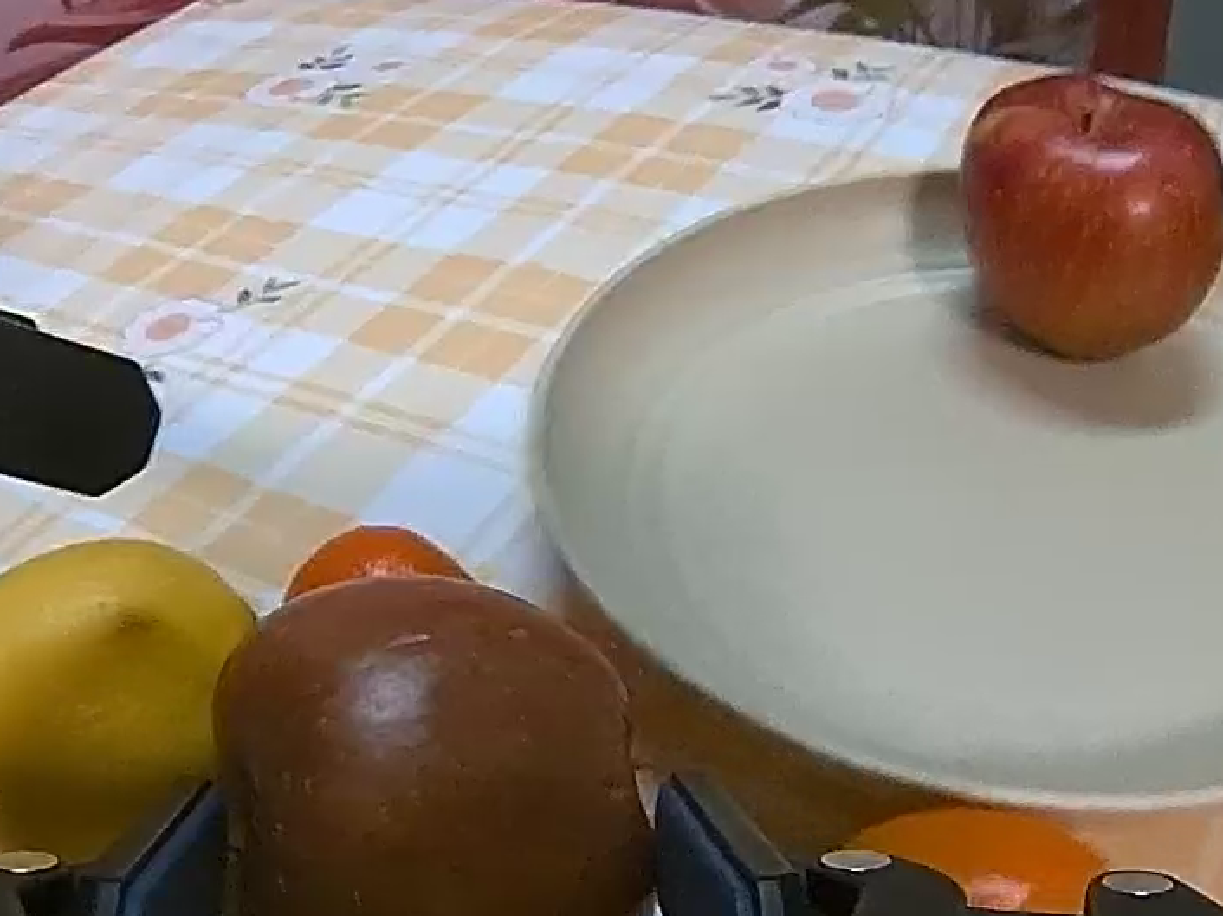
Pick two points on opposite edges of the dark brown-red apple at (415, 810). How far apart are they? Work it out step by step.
Real span: about 4.3 cm
Edges: (229, 819), (639, 800)
Apparent span = sqrt((639 - 229)^2 + (819 - 800)^2) = 410 px
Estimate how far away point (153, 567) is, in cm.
19.7
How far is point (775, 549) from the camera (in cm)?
24.4
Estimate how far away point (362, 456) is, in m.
0.30
